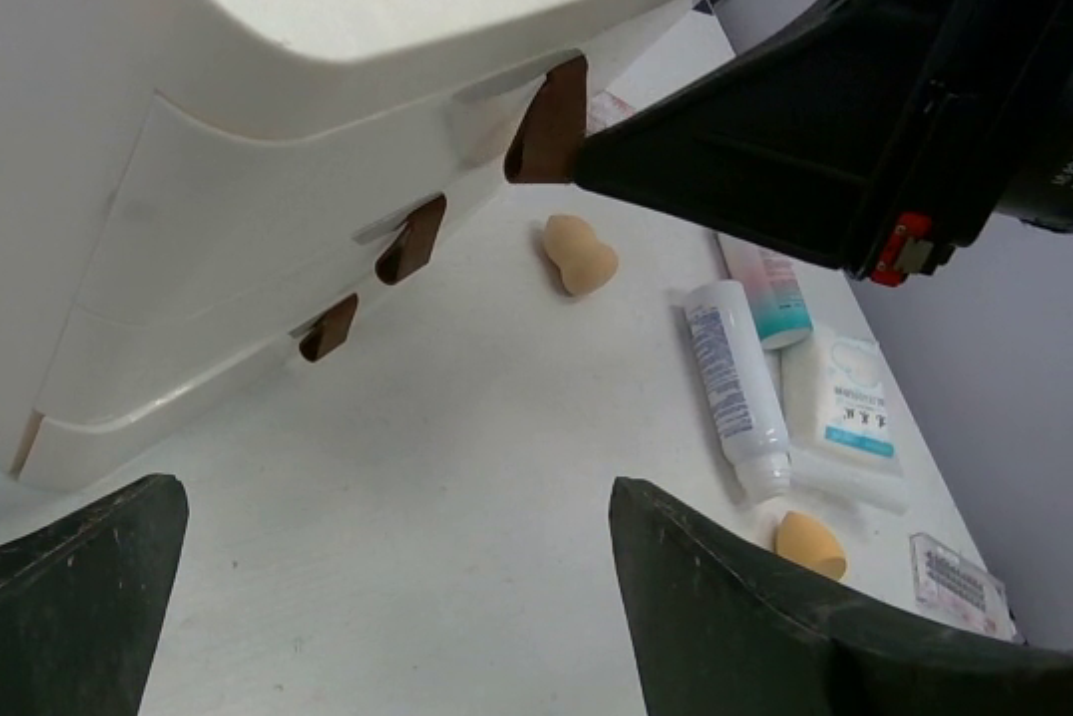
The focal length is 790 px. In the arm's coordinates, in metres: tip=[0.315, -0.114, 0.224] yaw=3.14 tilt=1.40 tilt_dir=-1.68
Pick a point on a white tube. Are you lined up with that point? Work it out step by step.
White tube: pixel (744, 409)
Spot straight below the gripper: (133, 660)
Gap right in the picture ≈ 0.361 m
Gap up in the picture ≈ 0.193 m
Picture right, in the arm's axes = (cos(yaw), sin(yaw)) = (cos(3.14), sin(3.14)) = (-1.000, 0.002)
Picture up, in the arm's axes = (-sin(yaw), cos(yaw)) = (-0.002, -1.000)
Move = gap right * picture right + gap up * picture up = 0.361 * (-1.000, 0.002) + 0.193 * (-0.002, -1.000) = (-0.361, -0.192) m
Goal = tip + move = (0.315, -0.114) + (-0.361, -0.192) = (-0.046, -0.306) m
Distance to move = sqrt((-0.361)^2 + (-0.192)^2) = 0.409 m
Lined up (within 0.02 m)? 0.409 >= 0.02, so no
